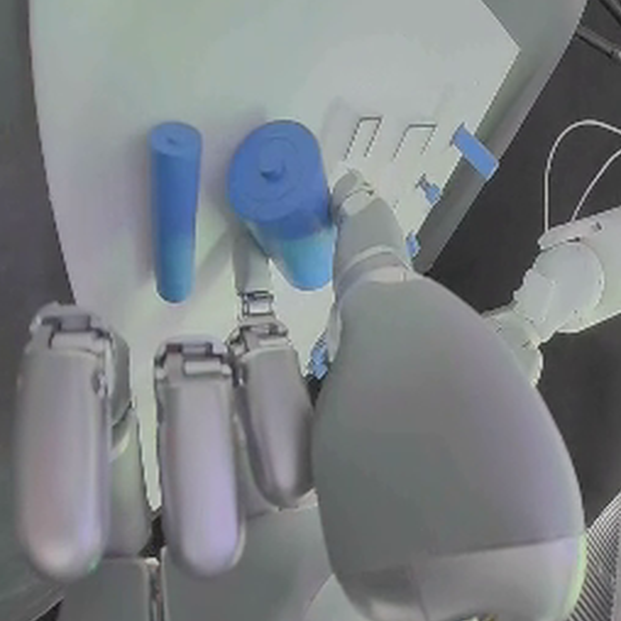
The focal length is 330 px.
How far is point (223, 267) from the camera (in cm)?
14.3
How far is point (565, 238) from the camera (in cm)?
36.7
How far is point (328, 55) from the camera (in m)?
0.108
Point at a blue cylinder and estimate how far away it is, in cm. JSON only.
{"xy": [177, 150], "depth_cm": 7.4}
